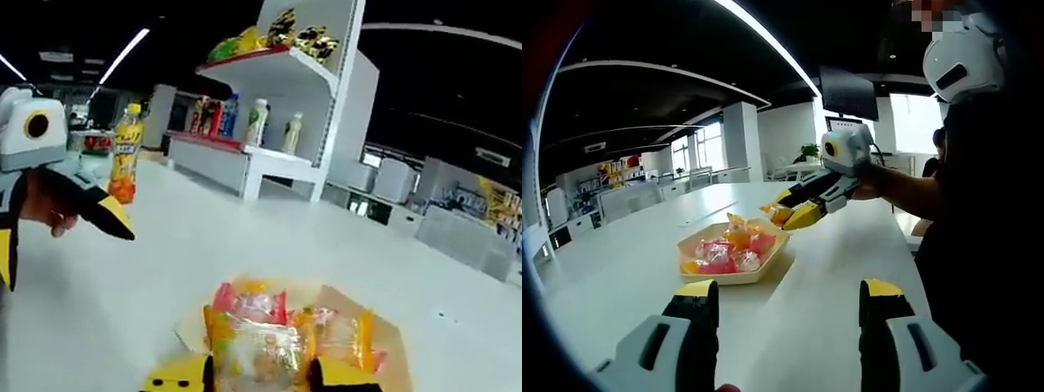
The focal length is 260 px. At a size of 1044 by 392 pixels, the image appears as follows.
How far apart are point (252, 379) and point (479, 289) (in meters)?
0.733

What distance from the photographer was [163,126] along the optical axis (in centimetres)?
618.5

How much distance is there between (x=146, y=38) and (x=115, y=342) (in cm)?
525.5

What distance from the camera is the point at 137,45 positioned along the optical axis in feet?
13.328

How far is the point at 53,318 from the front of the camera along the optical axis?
0.161 meters

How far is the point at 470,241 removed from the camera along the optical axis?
29.38 inches

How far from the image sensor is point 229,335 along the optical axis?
0.321ft

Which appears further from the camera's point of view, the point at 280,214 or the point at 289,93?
the point at 289,93

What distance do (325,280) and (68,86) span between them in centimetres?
654.5

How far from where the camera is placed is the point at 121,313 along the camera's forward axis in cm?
20.4

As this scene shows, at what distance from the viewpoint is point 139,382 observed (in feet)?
0.449

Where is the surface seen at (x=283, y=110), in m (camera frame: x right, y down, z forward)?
(0.097, -0.374, 1.085)

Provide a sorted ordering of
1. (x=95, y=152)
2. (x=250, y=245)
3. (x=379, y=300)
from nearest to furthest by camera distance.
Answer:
(x=379, y=300)
(x=250, y=245)
(x=95, y=152)

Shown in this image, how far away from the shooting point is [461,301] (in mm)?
391

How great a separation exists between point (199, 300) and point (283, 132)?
0.904 m

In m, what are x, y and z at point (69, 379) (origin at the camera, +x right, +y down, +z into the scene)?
(-0.141, 0.124, 0.112)

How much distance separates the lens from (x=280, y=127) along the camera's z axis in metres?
1.084

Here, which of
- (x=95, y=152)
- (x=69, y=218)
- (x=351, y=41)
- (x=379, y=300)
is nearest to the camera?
(x=69, y=218)

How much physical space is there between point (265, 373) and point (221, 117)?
1079mm

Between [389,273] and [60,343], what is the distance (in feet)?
1.784

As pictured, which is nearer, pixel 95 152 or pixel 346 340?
pixel 346 340

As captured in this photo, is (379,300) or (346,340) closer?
(346,340)

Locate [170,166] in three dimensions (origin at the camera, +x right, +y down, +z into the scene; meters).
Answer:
(-0.394, -0.140, 1.091)
